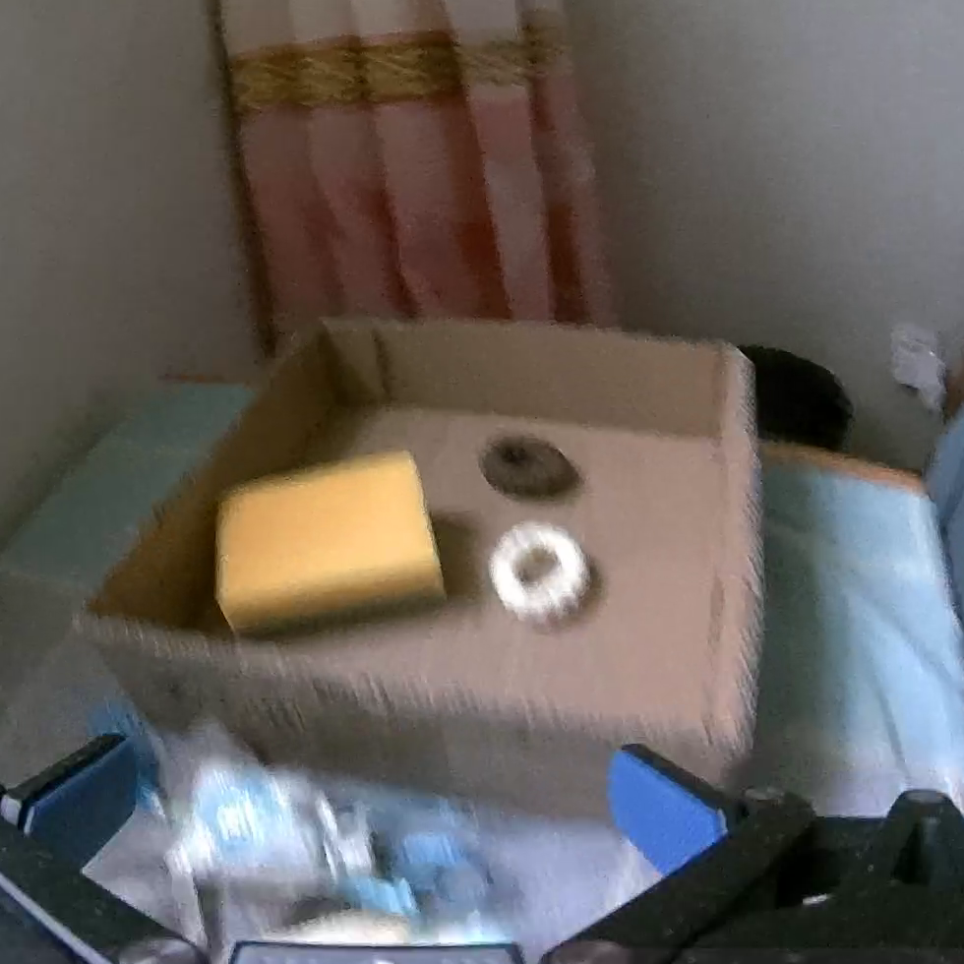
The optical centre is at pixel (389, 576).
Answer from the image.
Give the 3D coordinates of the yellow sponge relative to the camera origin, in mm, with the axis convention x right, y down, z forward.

[-16, -17, 329]

